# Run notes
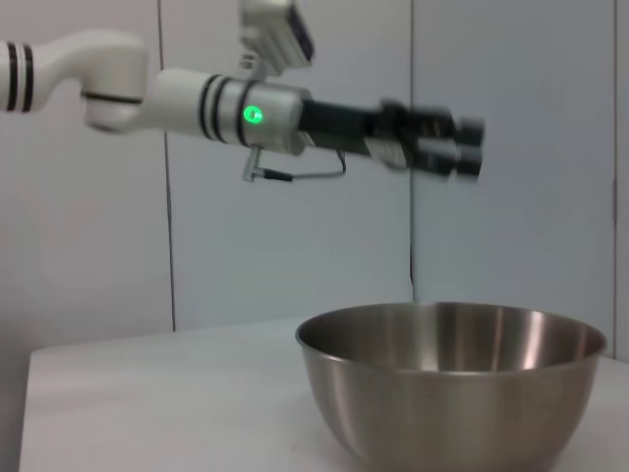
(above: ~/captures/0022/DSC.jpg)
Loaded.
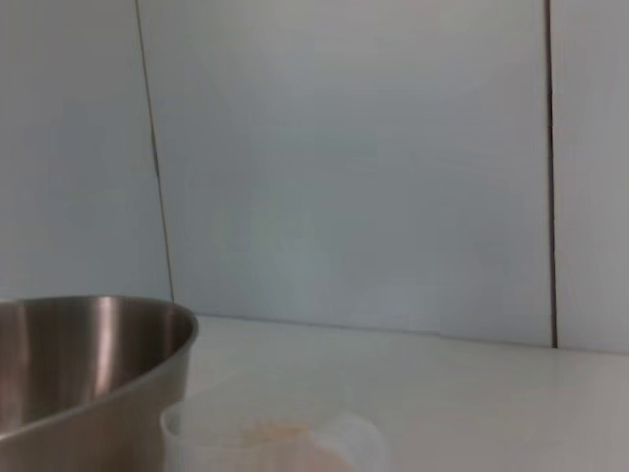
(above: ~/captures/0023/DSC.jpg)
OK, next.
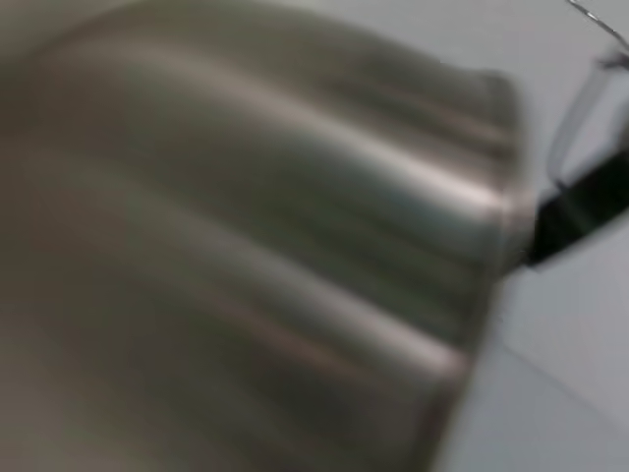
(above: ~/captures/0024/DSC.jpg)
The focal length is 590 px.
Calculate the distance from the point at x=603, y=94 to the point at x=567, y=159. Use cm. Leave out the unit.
8.1
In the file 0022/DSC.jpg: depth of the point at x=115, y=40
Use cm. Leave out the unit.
53.3
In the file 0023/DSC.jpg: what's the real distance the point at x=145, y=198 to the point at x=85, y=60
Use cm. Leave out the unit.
17.0
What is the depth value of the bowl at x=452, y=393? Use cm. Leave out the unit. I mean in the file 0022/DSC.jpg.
36.5
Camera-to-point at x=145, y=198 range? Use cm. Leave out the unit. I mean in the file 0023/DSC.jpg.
68.0
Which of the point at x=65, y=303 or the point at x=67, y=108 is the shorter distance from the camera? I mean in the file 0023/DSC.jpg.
point at x=65, y=303
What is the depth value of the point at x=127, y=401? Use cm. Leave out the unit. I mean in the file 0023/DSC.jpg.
25.4
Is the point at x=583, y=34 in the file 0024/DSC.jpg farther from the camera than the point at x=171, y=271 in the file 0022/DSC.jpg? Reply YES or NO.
NO
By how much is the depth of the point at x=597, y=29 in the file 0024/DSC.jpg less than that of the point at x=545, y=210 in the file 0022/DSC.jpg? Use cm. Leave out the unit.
11.0
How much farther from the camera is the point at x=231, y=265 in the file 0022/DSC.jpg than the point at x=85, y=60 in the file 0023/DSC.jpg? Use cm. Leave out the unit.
21.1
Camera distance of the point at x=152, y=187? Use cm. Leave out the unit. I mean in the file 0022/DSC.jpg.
83.9
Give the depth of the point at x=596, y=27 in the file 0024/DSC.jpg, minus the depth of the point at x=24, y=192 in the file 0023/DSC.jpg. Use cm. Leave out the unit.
-11.5
